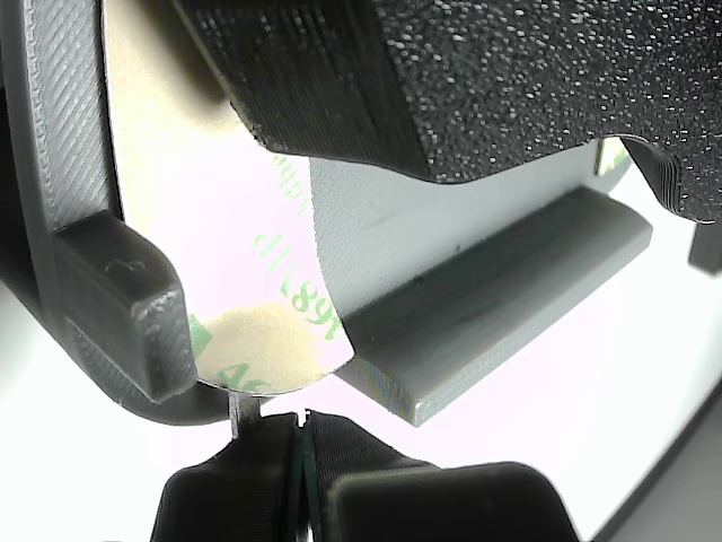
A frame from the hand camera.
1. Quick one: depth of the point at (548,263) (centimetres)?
In camera coordinates, the point at (548,263) has a depth of 15.5 cm.
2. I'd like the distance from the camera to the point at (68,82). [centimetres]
Along the camera's viewing axis, the point at (68,82) is 7.7 cm out.
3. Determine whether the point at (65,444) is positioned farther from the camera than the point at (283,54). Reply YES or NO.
YES.
